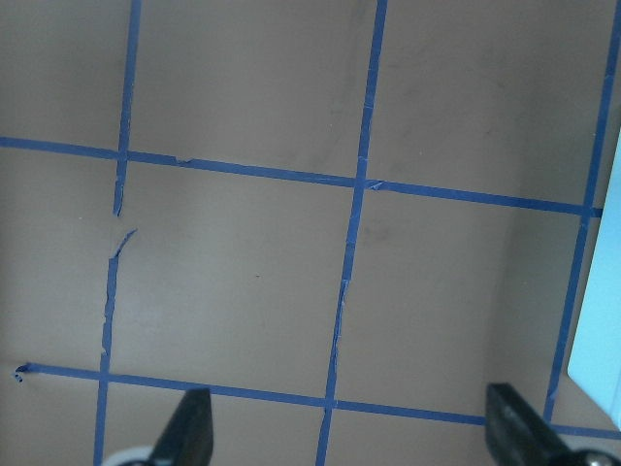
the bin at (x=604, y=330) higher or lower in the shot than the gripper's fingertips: Higher.
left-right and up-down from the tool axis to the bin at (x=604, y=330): 0.27 metres to the right, 0.06 metres down.
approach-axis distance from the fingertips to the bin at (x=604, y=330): 0.26 metres.
